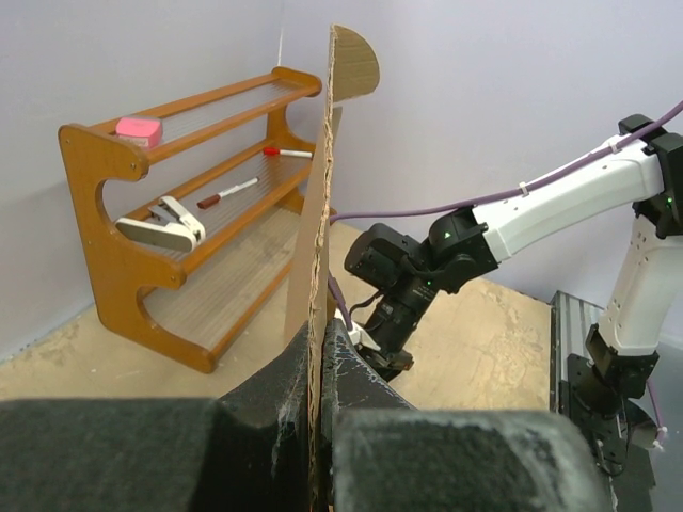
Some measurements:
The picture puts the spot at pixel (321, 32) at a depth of 83.9 centimetres.
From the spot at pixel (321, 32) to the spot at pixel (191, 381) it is 70.5 centimetres.
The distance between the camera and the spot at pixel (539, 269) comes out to 90.2 centimetres.
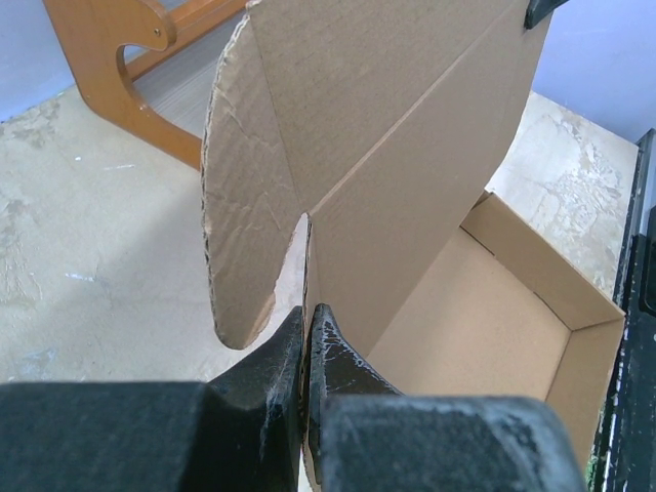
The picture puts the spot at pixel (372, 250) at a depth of 18.9 centimetres.
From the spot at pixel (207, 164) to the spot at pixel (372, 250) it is 11.0 centimetres.
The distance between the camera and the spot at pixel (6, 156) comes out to 42.2 centimetres.
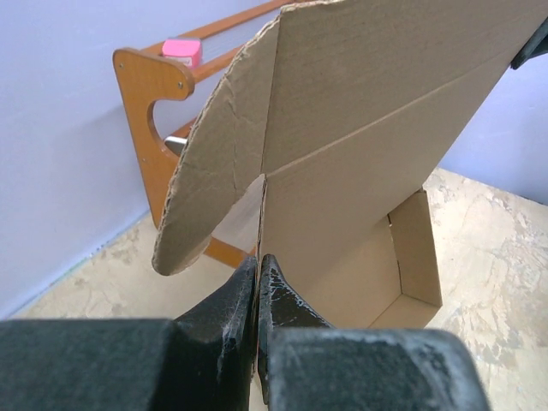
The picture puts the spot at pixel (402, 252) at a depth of 44.9 centimetres.
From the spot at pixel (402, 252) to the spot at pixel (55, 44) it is 50.1 centimetres.
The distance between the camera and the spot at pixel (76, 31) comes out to 40.0 centimetres.
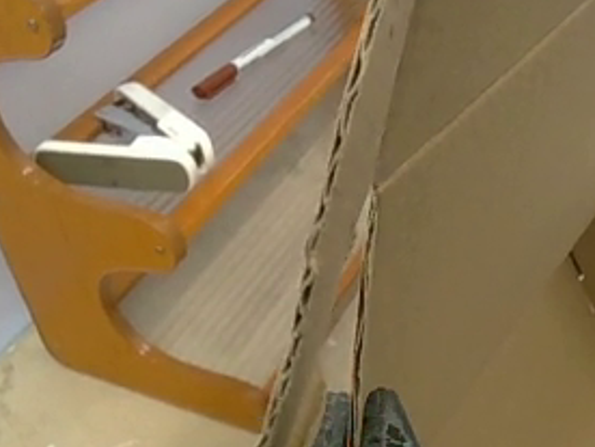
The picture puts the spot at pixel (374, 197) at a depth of 12.5 centimetres.
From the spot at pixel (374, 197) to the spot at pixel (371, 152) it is 1.0 centimetres.
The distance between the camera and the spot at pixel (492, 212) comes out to 17.7 centimetres.
